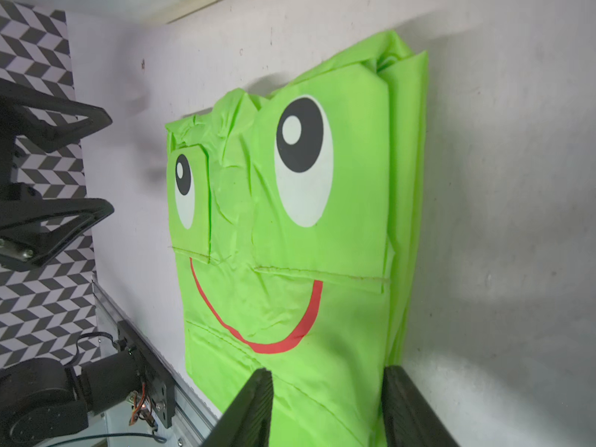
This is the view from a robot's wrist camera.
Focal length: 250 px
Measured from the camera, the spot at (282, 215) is 0.122 m away.
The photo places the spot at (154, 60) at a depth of 0.236 m.
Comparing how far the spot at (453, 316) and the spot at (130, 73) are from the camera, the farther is the spot at (130, 73).
